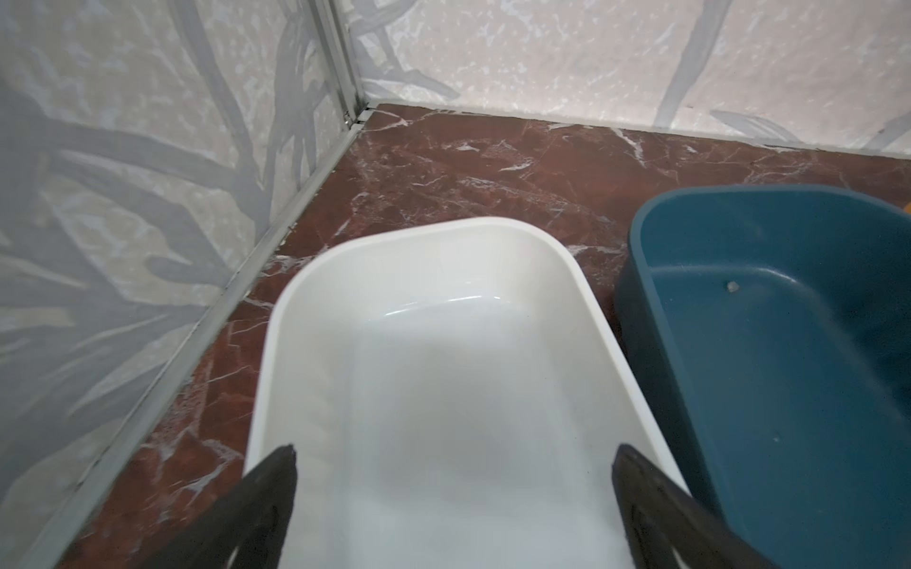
- Estimate the camera's range to the white tub at x=450, y=396. In inches, please.
- Close to 7.8 inches.
- Would a move to the left bring the gripper in line with the dark teal-blue tub at x=770, y=362? Reply YES or NO.
- NO.
